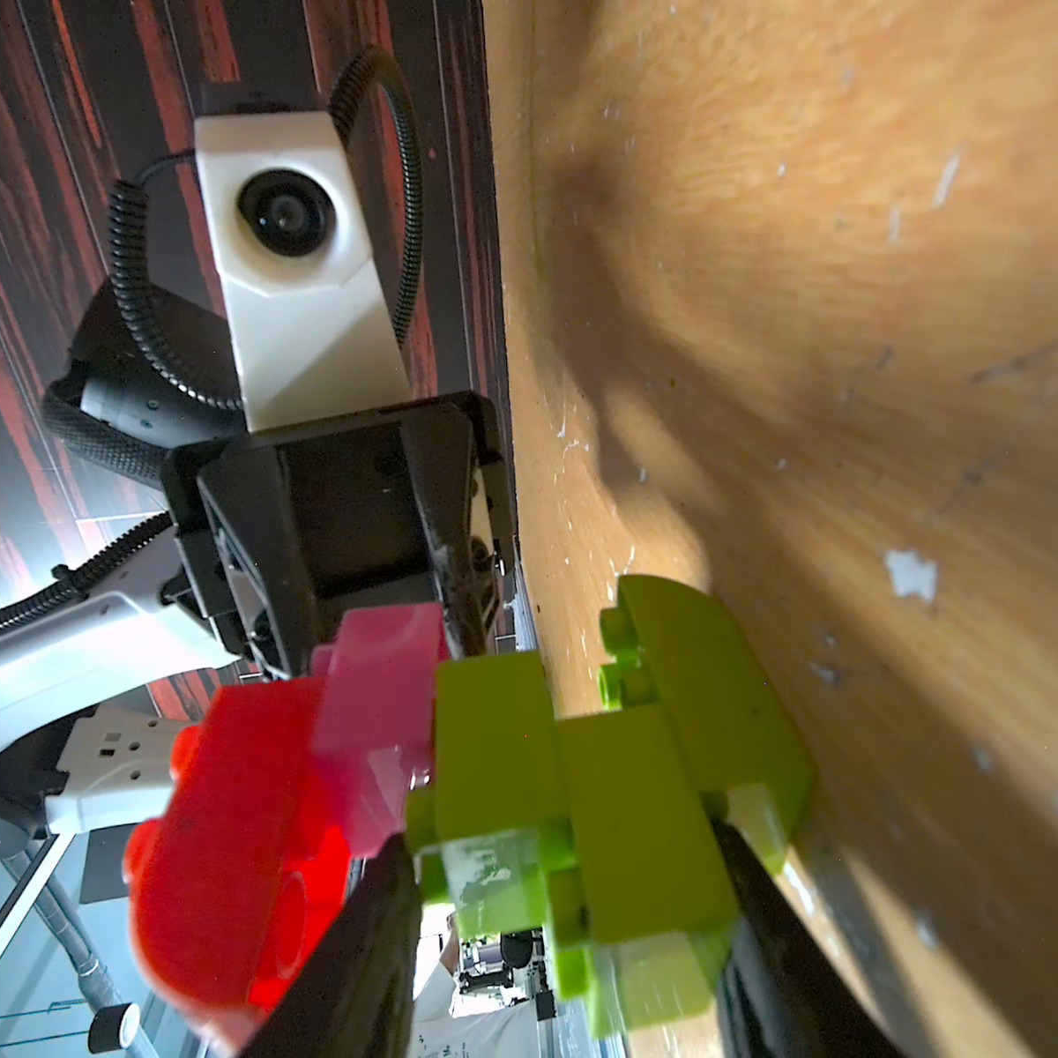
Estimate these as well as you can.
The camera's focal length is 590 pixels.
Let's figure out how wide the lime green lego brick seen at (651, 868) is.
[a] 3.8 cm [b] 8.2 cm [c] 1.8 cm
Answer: [c]
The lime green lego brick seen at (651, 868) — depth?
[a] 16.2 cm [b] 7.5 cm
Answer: [b]
